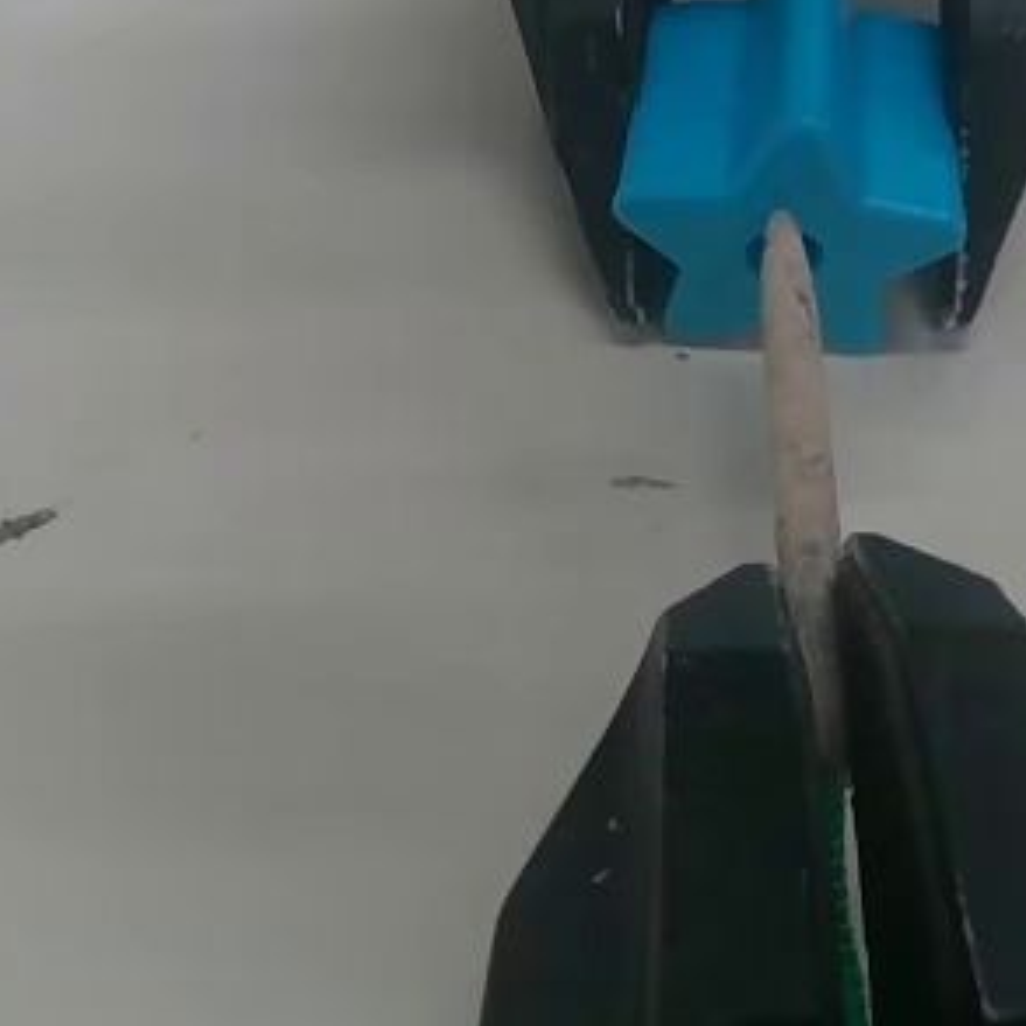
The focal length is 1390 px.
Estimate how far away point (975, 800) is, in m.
0.067
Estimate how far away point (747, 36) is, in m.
0.136
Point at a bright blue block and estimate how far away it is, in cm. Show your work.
Pixel: (786, 99)
Opposite edges: (633, 125), (954, 150)
Size in the image = √((954 - 633)² + (150 - 125)²) = 322 px
True size ≈ 3.0 cm
Distance from the camera = focal length · true size / size in the image = 1390 · 3.0 / 322 = 13.0 cm
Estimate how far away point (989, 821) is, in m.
0.066
